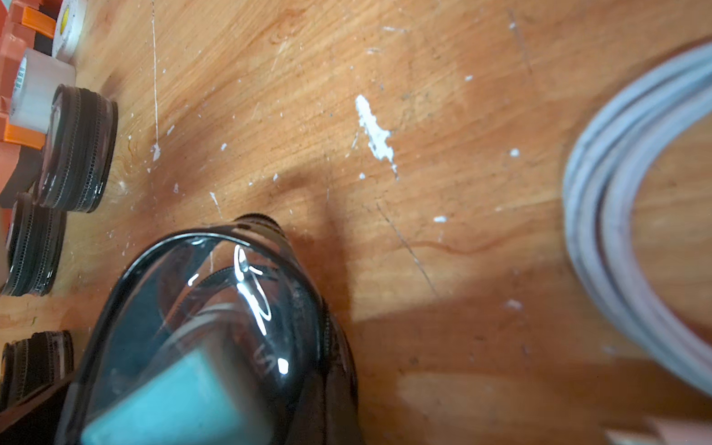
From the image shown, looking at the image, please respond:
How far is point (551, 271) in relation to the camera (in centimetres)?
7.2

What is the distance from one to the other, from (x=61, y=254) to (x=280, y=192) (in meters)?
0.299

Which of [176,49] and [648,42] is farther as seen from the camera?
[176,49]

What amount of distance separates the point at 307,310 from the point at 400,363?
0.096 ft

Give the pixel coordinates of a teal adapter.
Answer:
(179, 413)

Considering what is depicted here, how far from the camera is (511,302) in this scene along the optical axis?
0.246 ft

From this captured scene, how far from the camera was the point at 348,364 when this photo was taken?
9.2cm

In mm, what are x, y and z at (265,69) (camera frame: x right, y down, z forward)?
(-41, -64, 131)

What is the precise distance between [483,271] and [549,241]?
15mm

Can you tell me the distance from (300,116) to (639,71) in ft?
0.309

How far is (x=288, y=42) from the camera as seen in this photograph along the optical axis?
0.124 meters

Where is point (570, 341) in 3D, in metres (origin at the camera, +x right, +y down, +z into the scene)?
(0.044, 0.023, 0.069)

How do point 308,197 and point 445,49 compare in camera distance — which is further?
point 308,197

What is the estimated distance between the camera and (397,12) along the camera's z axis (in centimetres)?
9.8

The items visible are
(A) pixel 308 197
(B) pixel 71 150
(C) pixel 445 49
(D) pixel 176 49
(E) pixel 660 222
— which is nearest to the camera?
(E) pixel 660 222

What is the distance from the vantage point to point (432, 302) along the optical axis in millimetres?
84

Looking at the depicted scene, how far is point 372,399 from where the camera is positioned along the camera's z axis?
3.56 inches

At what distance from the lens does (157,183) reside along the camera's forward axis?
174 mm
